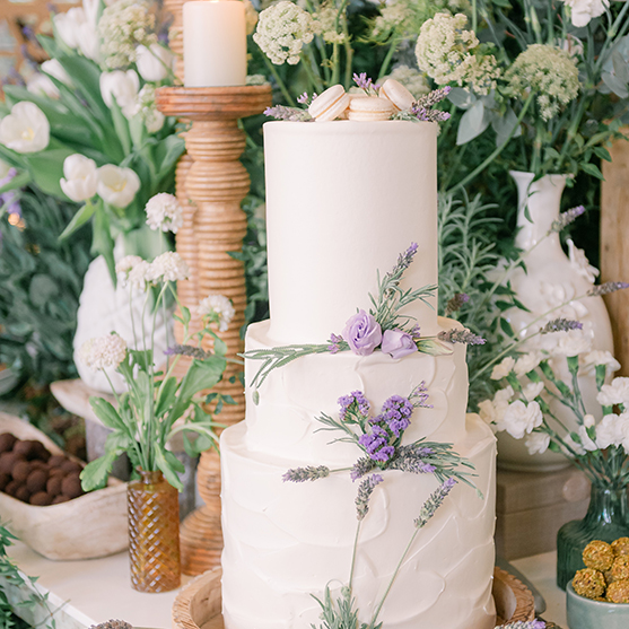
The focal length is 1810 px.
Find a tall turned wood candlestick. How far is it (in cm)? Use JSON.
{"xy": [217, 269], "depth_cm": 163.4}
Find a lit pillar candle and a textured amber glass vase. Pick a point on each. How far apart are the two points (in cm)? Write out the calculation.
Lit pillar candle: pixel (215, 41), depth: about 156.2 cm
Textured amber glass vase: pixel (153, 533), depth: about 157.2 cm
Gap across the image: about 43.0 cm
Depth gap = 157.2 - 156.2 = 1.0 cm
Total distance = sqrt(gap across the image^2 + depth gap^2) = sqrt(43.0^2 + 1.0^2) = 43.0 cm
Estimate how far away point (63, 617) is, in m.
1.591
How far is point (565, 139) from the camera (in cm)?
172.7
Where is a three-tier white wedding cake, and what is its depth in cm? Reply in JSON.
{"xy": [280, 431], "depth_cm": 139.2}
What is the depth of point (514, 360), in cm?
162.0
